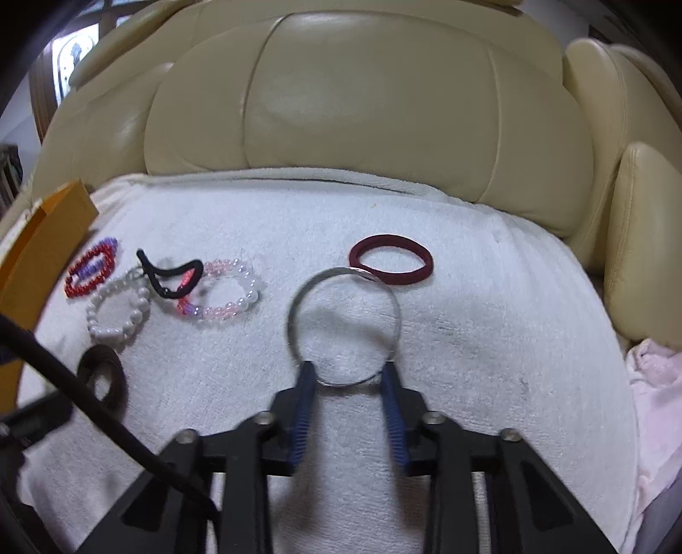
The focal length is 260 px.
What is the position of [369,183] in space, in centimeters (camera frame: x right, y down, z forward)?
(2.6, -11.8, 24.8)

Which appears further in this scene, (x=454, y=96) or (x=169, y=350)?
(x=454, y=96)

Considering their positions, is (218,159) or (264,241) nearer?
(264,241)

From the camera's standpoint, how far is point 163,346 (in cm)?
13.0

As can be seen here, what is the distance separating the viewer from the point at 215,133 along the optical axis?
237mm

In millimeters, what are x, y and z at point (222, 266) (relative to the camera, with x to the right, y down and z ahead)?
(-86, -23, 169)

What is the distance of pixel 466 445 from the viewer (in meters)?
0.065

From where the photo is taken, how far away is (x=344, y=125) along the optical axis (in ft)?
0.729

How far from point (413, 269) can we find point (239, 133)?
0.241m

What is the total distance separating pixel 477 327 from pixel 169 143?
424 millimetres

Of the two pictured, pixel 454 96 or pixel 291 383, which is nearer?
pixel 291 383

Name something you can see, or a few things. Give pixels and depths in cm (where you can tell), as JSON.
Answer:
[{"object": "white towel", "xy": [489, 362], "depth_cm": 13.3}, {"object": "silver bangle", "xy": [298, 298]}, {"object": "pink cloth", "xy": [657, 383]}, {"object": "maroon hair tie", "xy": [420, 260]}]

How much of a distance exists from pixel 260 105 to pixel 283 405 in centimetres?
28.8

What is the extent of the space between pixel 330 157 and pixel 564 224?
0.329m

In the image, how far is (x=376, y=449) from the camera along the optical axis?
10.8 centimetres

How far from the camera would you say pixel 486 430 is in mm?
108

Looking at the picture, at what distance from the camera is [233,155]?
249 millimetres

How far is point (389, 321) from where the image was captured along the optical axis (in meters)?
0.150
